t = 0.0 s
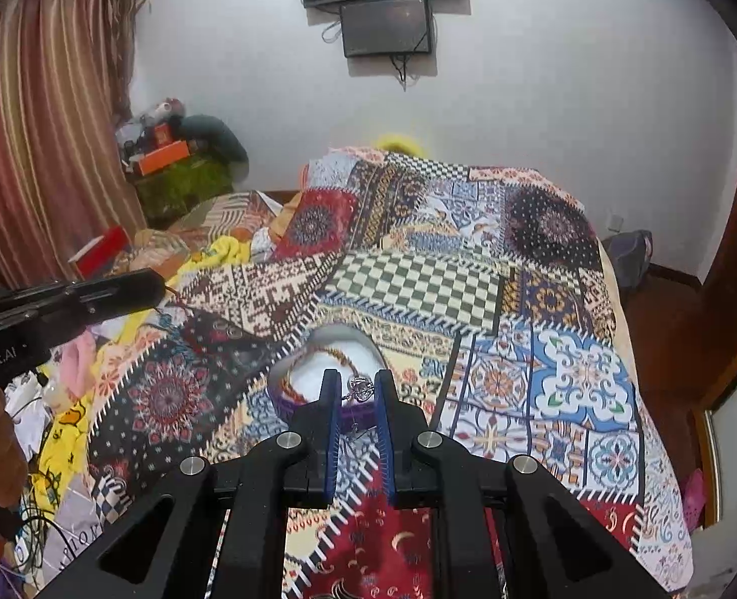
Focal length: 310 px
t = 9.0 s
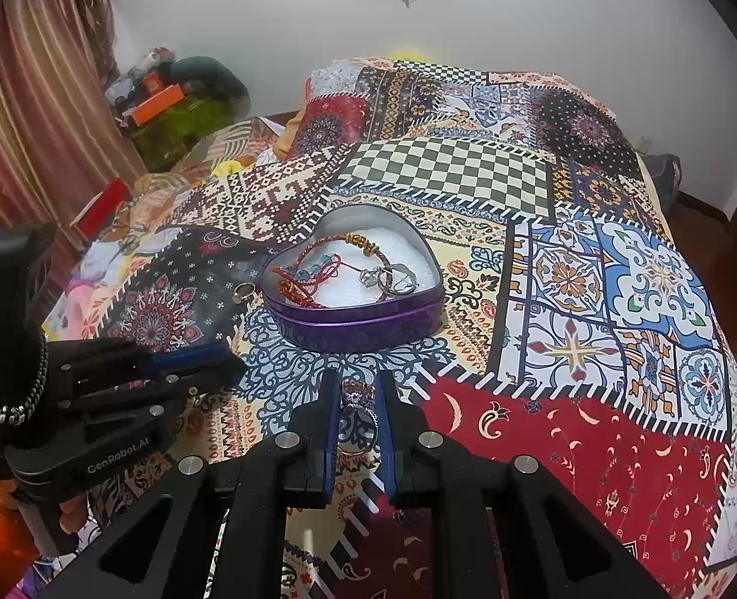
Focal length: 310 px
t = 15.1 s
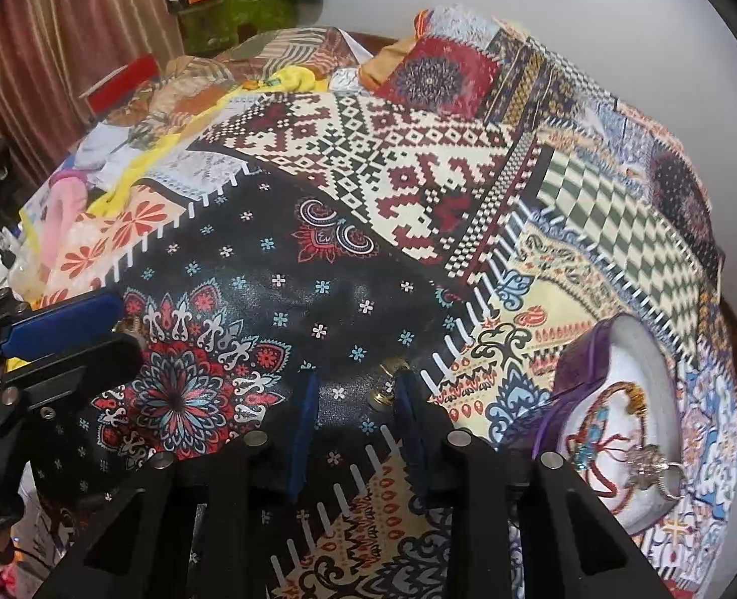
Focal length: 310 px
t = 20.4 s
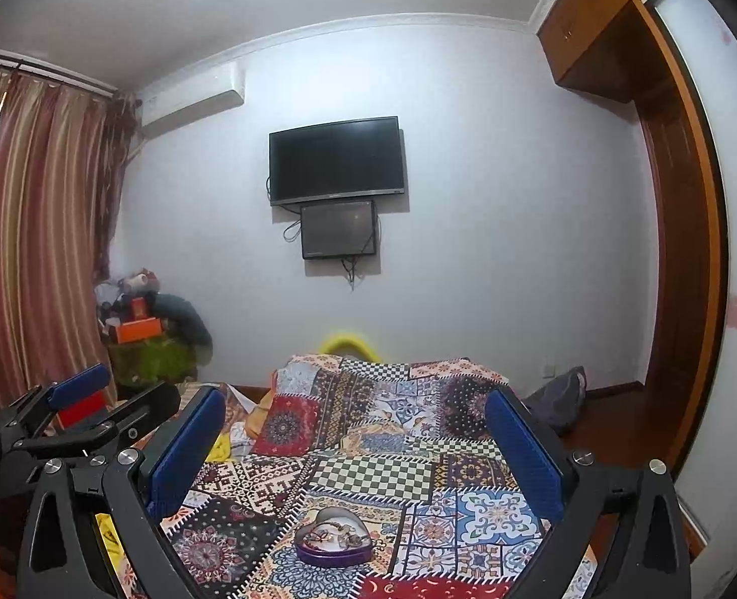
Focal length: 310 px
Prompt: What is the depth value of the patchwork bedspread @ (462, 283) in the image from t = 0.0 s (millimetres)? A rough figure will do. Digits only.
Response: 374

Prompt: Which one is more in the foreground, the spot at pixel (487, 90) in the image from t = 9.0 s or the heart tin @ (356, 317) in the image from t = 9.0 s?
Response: heart tin @ (356, 317) in the image from t = 9.0 s

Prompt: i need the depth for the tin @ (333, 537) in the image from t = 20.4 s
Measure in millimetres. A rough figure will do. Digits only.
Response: 323

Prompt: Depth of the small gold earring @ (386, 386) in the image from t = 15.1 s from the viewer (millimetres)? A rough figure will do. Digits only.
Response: 123

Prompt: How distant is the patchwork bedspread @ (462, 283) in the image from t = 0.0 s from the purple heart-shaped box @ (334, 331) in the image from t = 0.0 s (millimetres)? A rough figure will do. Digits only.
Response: 181

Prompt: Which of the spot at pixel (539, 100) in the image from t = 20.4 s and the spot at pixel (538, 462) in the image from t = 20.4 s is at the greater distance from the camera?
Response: spot at pixel (539, 100) in the image from t = 20.4 s

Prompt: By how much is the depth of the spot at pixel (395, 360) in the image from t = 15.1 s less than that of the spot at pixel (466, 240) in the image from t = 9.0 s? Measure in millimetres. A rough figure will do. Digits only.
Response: 102

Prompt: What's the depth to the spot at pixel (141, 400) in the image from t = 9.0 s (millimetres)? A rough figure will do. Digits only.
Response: 106

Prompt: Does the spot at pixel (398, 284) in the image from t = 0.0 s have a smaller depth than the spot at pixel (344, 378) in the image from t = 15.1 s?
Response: No

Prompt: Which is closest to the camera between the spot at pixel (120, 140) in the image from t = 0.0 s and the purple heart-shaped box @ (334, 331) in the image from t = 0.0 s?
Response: purple heart-shaped box @ (334, 331) in the image from t = 0.0 s

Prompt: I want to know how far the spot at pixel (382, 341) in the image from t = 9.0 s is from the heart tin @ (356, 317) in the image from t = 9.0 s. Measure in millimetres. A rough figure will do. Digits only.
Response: 22

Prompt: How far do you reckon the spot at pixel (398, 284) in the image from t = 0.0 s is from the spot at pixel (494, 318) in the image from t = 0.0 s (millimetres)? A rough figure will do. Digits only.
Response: 122

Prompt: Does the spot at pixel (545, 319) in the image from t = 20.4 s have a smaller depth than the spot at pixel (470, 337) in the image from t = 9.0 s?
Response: No

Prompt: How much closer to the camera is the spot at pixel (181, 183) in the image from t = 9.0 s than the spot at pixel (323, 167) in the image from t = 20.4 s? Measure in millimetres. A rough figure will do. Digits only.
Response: 716

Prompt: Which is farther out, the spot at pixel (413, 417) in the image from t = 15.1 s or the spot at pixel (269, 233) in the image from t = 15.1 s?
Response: spot at pixel (269, 233) in the image from t = 15.1 s

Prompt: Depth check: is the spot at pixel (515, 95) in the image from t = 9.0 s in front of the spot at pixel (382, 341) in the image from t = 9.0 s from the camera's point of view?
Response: No

